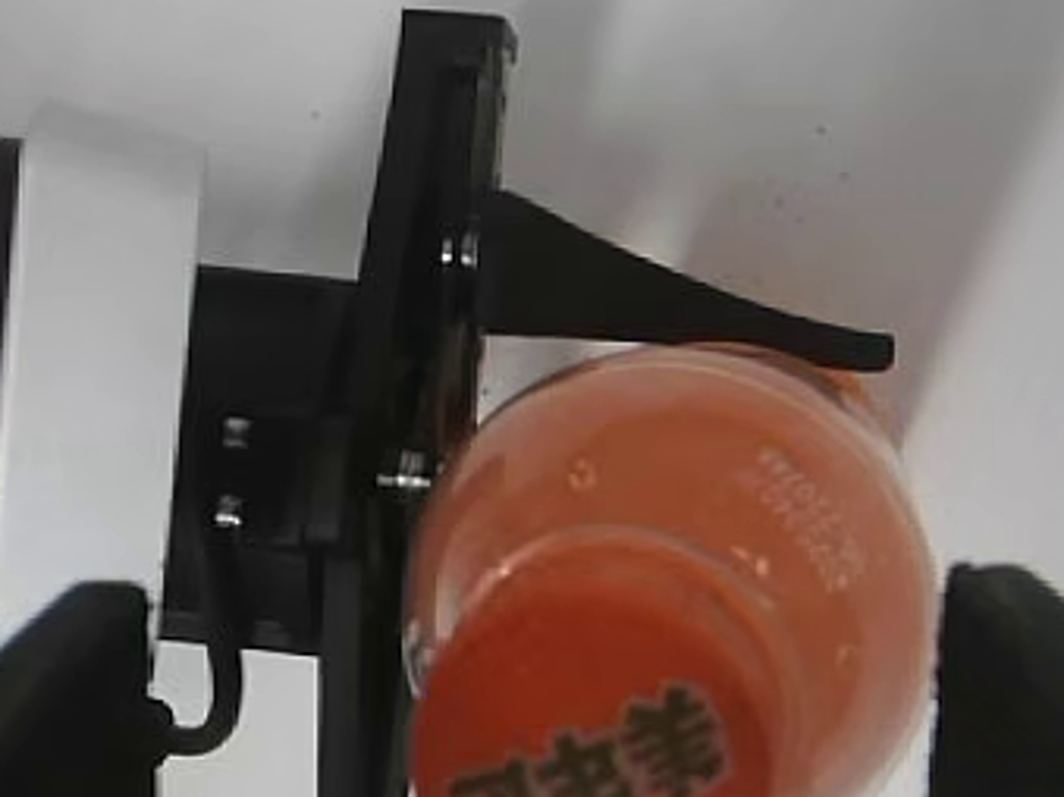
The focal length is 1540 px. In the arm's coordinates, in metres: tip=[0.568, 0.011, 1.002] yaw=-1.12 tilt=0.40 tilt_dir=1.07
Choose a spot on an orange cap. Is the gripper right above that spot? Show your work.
Orange cap: at (594, 738)
Where the gripper would land: (548, 688)
Offset right in the image ≈ 0.005 m
Offset up in the image ≈ -0.002 m
Image right, in the arm's axes = (cos(yaw), sin(yaw)) = (cos(-1.12), sin(-1.12)) = (0.436, -0.900)
Image up, in the arm's axes = (-sin(yaw), cos(yaw)) = (0.900, 0.436)
Move = offset right * image right + offset up * image up = 0.005 * (0.436, -0.900) + (-0.002) * (0.900, 0.436) = (0.000, -0.005) m
Target = tip + move = (0.568, 0.011) + (0.000, -0.005) = (0.568, 0.006) m
Distance to move = sqrt(0.000^2 + (-0.005)^2) = 0.005 m
Lined up (within 0.02 m)? 0.005 < 0.02, so yes
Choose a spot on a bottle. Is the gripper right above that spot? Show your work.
Bottle: at (676, 597)
Where the gripper would land: (548, 688)
Offset right in the image ≈ 0.010 m
Offset up in the image ≈ 0.006 m
Image right, in the arm's axes = (cos(yaw), sin(yaw)) = (cos(-1.12), sin(-1.12)) = (0.436, -0.900)
Image up, in the arm's axes = (-sin(yaw), cos(yaw)) = (0.900, 0.436)
Move = offset right * image right + offset up * image up = 0.010 * (0.436, -0.900) + 0.006 * (0.900, 0.436) = (0.010, -0.006) m
Target = tip + move = (0.568, 0.011) + (0.010, -0.006) = (0.578, 0.005) m
Distance to move = sqrt(0.010^2 + (-0.006)^2) = 0.012 m
Lined up (within 0.02 m)? 0.012 < 0.02, so yes
